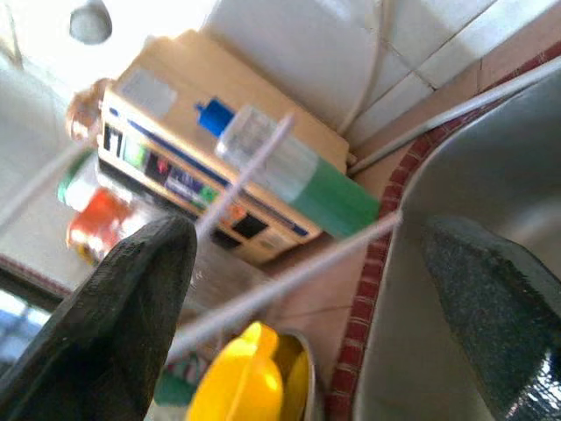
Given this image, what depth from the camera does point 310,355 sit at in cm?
26.1

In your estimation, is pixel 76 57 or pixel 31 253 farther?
pixel 31 253

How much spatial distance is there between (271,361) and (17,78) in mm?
787

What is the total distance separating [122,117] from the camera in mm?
354

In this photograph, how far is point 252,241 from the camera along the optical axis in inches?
18.37

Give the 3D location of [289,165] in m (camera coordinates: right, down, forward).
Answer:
(0.008, -0.037, 0.325)

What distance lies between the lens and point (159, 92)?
1.166 feet

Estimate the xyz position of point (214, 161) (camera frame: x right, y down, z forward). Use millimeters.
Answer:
(-69, -44, 359)

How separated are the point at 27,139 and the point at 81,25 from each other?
481 mm

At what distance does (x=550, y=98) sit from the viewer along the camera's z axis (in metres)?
0.28

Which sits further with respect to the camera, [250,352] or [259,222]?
[259,222]

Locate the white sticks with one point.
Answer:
(289, 273)

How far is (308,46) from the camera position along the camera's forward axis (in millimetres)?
421

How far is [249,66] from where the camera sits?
1.568ft

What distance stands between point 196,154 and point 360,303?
21.5 centimetres

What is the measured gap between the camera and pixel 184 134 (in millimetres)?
352

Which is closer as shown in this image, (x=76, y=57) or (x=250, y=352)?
(x=250, y=352)

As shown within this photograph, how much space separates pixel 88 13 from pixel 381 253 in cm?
51.4
